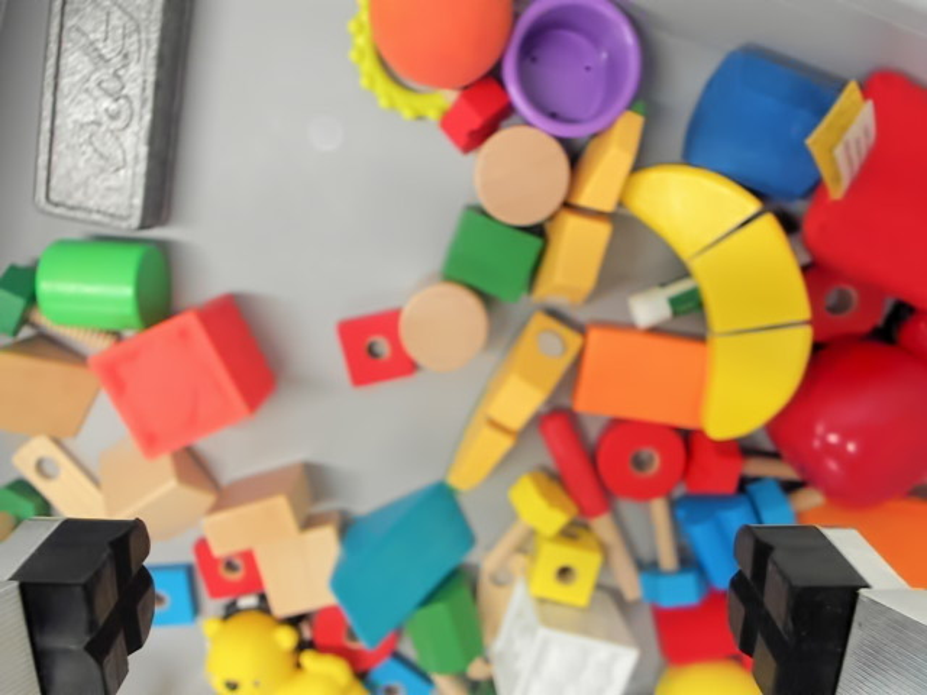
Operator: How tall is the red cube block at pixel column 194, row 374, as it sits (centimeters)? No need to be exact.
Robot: 5
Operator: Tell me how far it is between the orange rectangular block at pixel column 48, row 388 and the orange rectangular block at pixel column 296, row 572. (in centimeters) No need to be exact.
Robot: 16
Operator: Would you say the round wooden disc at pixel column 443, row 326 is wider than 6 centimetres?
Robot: No.
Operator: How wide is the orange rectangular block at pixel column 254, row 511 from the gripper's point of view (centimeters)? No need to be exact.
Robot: 6
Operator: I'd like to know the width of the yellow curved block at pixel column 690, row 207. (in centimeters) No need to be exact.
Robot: 5
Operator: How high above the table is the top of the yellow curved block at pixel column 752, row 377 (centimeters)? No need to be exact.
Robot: 6
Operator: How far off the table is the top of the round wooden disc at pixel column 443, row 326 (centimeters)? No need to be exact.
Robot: 4
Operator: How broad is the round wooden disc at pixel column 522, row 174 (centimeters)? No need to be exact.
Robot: 4
